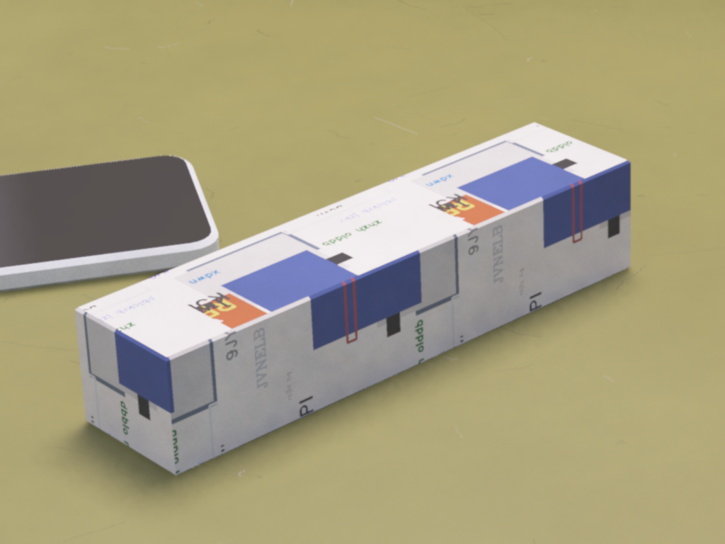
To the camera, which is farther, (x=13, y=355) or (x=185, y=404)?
(x=13, y=355)

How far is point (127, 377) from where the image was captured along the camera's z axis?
760 mm

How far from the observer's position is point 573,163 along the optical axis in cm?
84.2

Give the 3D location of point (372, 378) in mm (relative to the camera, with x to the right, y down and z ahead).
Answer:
(3, 31, 797)

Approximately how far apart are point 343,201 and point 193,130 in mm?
156

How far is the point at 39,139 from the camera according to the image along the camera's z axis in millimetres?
967

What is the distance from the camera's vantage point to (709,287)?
846 mm

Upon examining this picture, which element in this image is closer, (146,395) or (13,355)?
(146,395)

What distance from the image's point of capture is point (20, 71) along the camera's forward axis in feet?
3.356

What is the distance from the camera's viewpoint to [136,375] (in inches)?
29.78

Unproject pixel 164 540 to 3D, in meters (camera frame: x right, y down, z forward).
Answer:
(-0.052, 0.071, 0.730)

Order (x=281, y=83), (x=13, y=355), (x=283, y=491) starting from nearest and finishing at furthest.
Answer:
(x=283, y=491) → (x=13, y=355) → (x=281, y=83)

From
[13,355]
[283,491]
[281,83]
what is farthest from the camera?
[281,83]

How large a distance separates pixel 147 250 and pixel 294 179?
80 mm

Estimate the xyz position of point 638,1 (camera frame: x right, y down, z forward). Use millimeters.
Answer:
(106, -104, 1061)

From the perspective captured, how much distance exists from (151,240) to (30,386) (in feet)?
0.275

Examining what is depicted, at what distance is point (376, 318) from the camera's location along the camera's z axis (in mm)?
790

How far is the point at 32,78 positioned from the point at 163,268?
0.173 metres

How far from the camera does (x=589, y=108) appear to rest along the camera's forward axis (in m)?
0.972

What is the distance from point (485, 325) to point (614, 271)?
5.5 cm

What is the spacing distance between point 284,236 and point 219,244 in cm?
8.5

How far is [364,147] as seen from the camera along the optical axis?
37.38 inches
